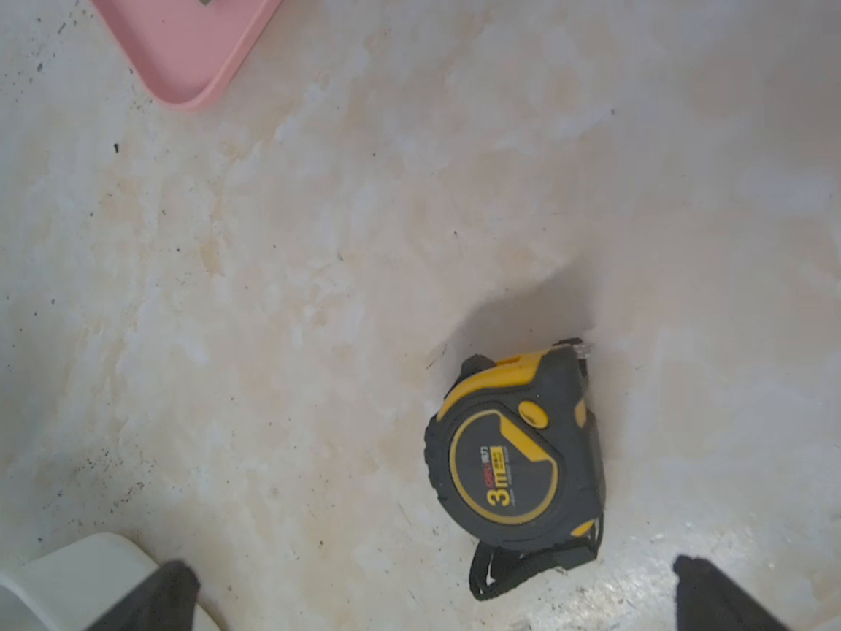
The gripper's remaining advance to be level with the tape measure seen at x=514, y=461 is 6.4 centimetres.
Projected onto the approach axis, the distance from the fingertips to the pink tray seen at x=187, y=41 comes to 20.5 centimetres.
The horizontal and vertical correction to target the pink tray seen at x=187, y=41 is 12.6 centimetres to the left and 8.2 centimetres up.
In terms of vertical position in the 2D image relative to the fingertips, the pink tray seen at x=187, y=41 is further up.
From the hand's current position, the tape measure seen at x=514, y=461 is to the right.
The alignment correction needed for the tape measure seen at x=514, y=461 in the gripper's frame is 2.5 centimetres to the right and 3.6 centimetres down.
